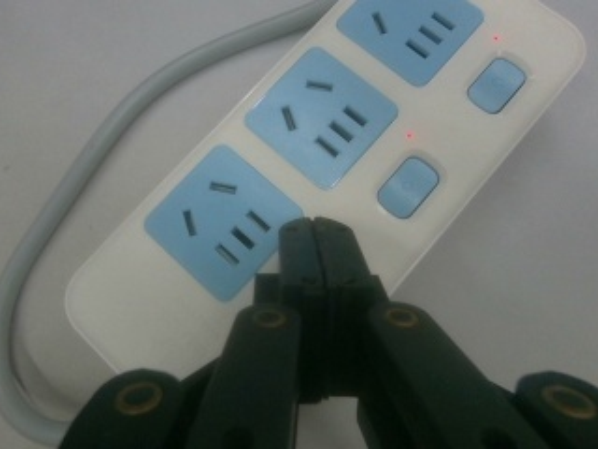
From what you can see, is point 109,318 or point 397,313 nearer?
point 397,313

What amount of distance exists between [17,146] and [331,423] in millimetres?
152

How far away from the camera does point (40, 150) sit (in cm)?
14.9

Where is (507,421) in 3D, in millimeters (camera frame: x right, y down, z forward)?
(25, 24, 50)

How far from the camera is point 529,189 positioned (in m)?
0.148

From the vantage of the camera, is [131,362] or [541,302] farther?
[541,302]

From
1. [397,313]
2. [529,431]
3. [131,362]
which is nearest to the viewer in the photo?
[529,431]

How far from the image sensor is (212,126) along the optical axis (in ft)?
0.497

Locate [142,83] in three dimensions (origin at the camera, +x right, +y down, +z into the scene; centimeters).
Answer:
(-6.0, -5.4, 15.2)

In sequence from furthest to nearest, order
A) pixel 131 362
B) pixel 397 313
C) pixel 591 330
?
1. pixel 591 330
2. pixel 131 362
3. pixel 397 313

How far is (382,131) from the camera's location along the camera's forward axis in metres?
0.120

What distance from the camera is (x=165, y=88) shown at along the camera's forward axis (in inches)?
6.02

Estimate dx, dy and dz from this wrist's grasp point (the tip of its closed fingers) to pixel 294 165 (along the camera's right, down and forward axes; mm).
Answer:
(-4, -23, 5)

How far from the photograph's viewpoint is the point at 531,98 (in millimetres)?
123

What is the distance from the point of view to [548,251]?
0.472ft

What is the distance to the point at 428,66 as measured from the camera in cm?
12.4

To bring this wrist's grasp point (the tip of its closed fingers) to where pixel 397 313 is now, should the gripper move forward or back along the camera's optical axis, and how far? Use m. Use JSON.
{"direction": "back", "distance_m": 0.040}

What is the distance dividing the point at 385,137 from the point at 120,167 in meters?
0.096

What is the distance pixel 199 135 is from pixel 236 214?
0.052m

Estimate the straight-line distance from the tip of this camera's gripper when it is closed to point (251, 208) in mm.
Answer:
19

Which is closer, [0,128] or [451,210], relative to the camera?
[451,210]

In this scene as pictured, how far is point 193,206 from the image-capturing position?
0.115 meters

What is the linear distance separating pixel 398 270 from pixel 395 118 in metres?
0.044

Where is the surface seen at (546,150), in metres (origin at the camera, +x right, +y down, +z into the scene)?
(0.089, -0.027, 0.151)

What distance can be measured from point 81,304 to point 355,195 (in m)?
0.083

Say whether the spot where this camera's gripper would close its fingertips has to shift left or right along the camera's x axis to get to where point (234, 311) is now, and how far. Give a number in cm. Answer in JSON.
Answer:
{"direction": "left", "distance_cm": 2.0}
